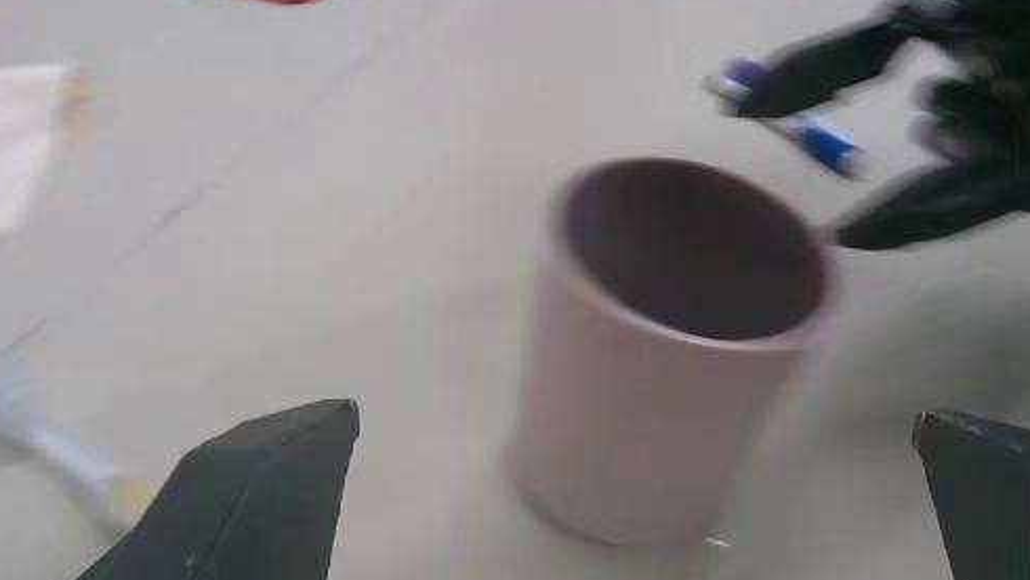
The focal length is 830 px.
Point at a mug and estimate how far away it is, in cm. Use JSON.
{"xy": [669, 347], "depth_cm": 18.9}
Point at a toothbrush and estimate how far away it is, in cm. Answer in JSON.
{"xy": [122, 505], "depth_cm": 23.3}
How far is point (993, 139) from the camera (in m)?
0.259
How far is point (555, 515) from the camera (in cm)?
24.7
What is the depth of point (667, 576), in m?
0.236
